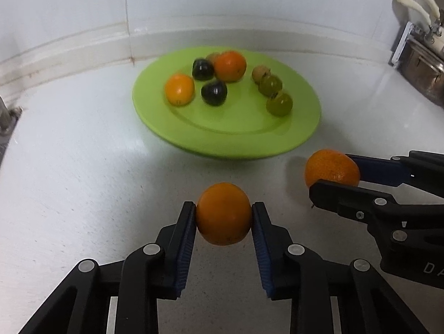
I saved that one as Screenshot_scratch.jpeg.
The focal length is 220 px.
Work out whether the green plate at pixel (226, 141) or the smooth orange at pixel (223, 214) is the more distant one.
The farther one is the green plate.
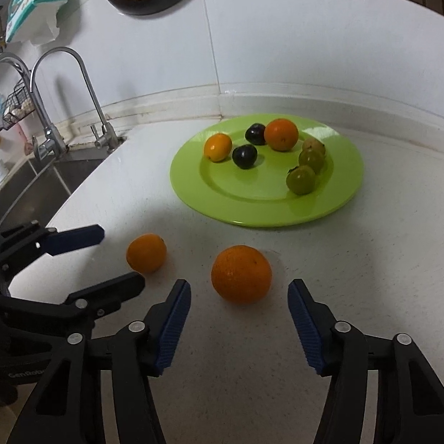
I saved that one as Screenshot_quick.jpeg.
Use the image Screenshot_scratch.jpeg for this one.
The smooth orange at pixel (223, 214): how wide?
About 2.8 cm across.
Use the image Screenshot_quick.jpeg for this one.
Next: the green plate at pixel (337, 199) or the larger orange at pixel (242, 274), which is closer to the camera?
The larger orange is closer to the camera.
